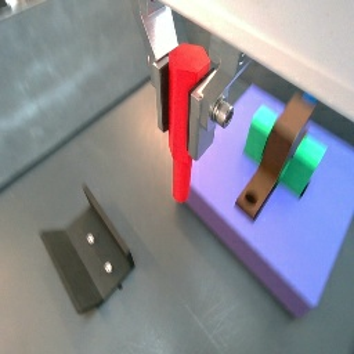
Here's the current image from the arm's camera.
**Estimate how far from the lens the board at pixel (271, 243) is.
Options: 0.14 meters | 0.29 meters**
0.29 meters

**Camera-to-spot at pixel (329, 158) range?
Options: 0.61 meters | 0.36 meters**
0.36 meters

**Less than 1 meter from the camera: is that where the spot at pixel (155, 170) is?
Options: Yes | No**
Yes

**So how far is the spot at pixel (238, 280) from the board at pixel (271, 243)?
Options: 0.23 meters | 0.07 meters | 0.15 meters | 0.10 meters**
0.07 meters

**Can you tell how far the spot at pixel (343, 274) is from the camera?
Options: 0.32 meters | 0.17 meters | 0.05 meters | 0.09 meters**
0.32 meters

